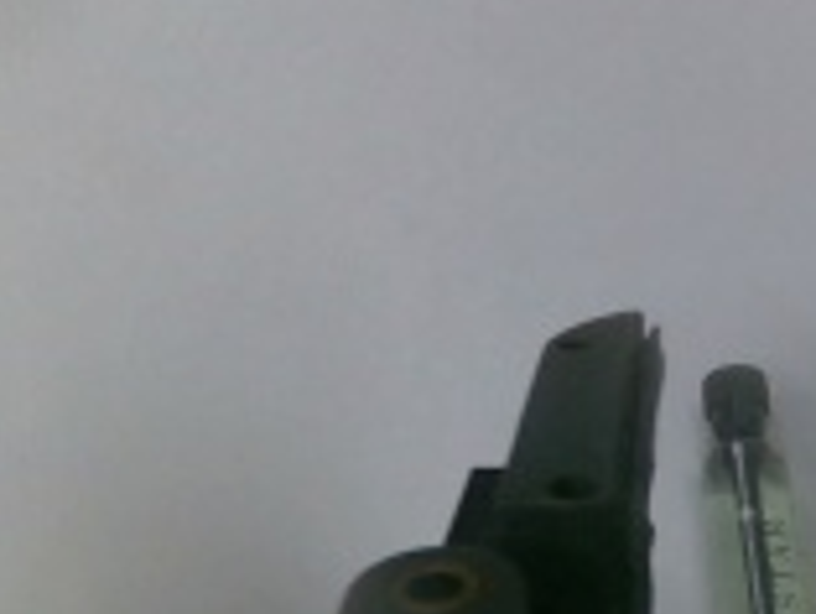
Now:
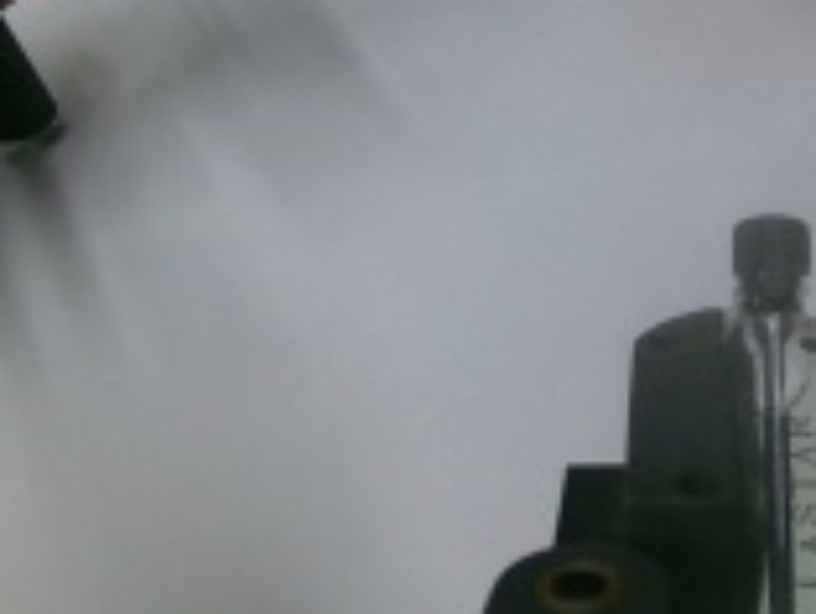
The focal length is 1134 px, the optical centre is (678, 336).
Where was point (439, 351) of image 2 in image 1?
out of view
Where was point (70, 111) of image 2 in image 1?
out of view
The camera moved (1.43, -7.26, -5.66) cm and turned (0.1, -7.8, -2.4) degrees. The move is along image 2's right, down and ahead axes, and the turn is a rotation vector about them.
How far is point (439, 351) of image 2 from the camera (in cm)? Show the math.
In image 1: out of view, so can't triangulate
Depth by eye ≈ 27.6 cm
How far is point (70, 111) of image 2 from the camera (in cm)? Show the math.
In image 1: out of view, so can't triangulate
Depth by eye ≈ 38.1 cm
